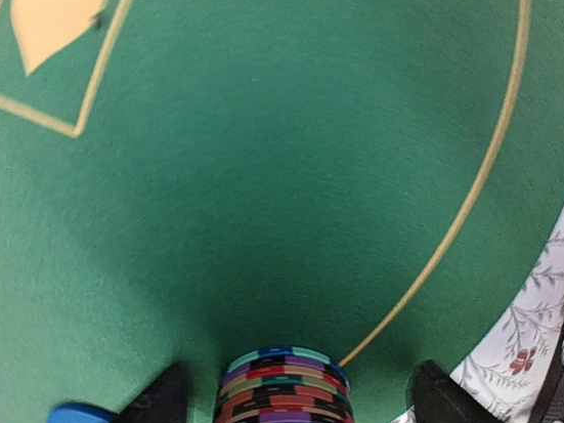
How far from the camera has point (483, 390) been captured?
0.106 metres

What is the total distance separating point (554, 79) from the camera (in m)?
0.071

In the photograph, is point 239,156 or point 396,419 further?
point 396,419

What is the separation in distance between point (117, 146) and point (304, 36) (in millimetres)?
49

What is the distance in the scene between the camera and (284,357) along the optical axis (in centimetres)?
8.8

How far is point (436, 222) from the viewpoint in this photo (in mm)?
82

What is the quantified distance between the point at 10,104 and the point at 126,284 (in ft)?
0.188

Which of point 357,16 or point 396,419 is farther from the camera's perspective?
point 396,419

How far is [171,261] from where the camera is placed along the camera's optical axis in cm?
8.3

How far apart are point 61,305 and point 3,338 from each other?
3.8cm

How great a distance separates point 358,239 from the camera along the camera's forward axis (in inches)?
3.24

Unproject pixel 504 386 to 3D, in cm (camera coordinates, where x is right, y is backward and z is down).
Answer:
(8.7, -10.6, 7.0)

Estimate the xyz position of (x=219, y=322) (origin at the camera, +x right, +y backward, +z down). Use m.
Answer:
(-0.017, -0.088, 0.029)

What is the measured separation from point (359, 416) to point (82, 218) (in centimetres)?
10.4

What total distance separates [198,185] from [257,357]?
4.8 centimetres

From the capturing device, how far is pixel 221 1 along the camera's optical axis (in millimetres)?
65

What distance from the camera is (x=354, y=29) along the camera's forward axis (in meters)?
0.068

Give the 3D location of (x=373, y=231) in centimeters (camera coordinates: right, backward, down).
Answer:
(2.2, -8.2, 0.5)

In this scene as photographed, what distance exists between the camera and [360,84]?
72 millimetres

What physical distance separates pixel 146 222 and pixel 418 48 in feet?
0.247
